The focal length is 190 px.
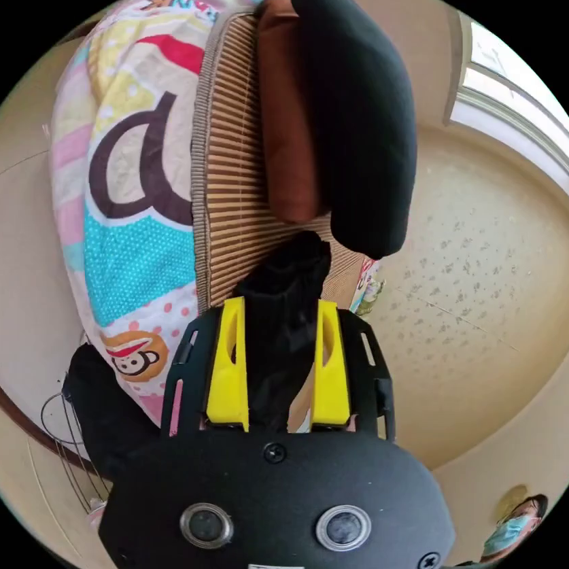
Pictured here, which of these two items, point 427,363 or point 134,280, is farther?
point 427,363

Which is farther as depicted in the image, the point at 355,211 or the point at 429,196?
the point at 429,196

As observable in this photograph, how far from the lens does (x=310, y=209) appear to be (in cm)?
15.3

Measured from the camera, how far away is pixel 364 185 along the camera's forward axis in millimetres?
128

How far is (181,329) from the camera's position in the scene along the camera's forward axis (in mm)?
153

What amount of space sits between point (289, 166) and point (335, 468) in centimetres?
17.4

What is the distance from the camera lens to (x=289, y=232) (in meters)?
0.236

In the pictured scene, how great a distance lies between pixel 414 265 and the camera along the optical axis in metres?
1.092

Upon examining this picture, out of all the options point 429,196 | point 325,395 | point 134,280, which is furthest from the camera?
point 429,196

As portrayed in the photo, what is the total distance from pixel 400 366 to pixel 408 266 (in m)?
0.863

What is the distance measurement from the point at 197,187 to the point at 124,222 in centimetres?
5.6

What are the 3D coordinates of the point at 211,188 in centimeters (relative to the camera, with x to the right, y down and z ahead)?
(-5.4, -7.3, 12.9)

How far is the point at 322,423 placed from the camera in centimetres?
5.7

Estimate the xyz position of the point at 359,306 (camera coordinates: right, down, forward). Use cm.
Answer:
(49.8, 14.2, 121.5)

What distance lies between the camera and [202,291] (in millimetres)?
160

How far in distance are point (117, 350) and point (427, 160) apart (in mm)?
1444

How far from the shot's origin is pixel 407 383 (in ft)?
4.495

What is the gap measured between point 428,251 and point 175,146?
134.1 cm

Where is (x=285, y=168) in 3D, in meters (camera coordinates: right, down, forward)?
(0.001, -0.091, 0.137)

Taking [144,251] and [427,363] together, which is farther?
[427,363]

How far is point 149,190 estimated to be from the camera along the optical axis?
93 millimetres

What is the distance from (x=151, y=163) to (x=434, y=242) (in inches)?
53.25

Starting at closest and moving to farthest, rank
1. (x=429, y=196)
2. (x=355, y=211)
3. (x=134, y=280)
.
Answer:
(x=134, y=280) → (x=355, y=211) → (x=429, y=196)
